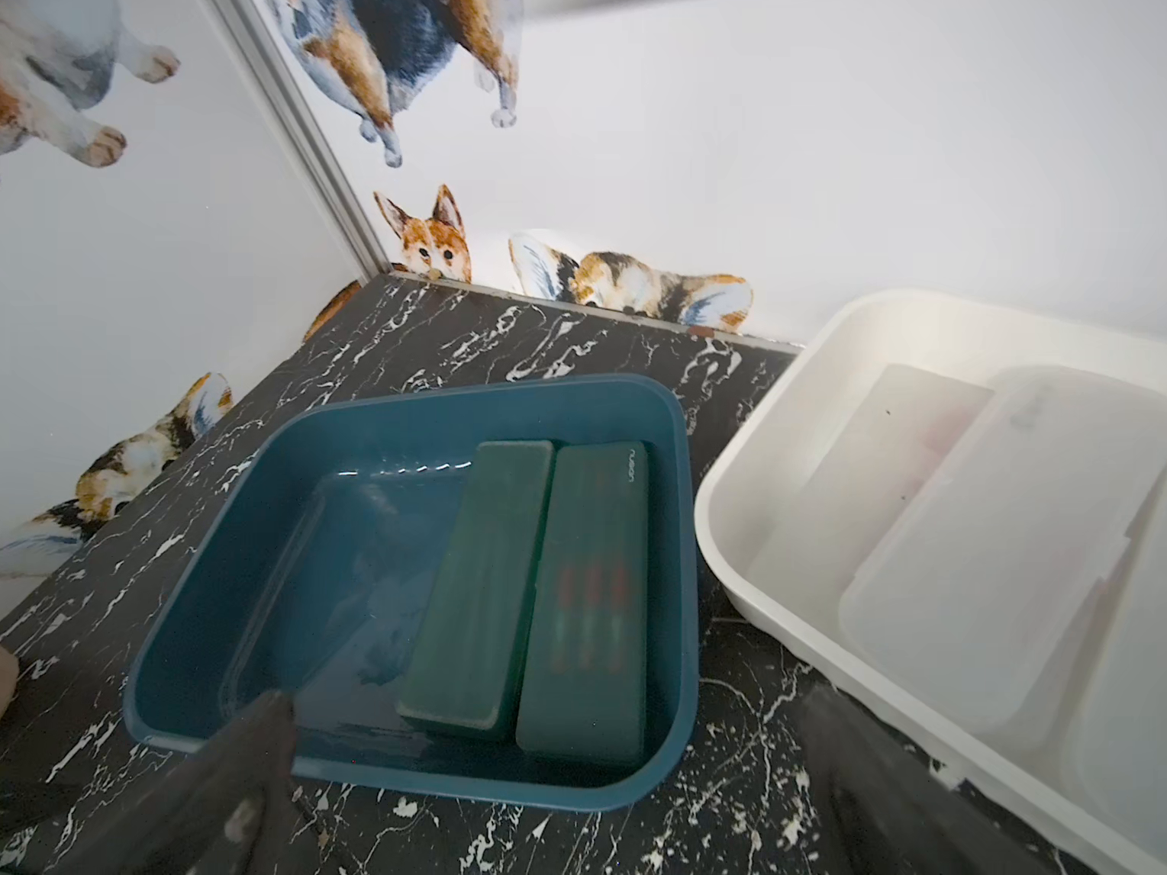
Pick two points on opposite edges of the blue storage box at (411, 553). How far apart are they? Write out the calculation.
Physical span ≈ 26.5 cm
Endpoints: (411, 395), (411, 791)
Span in the image = 791 − 395 = 396 px
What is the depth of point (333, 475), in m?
0.468
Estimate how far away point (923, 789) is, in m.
0.067
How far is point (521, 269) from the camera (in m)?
0.624
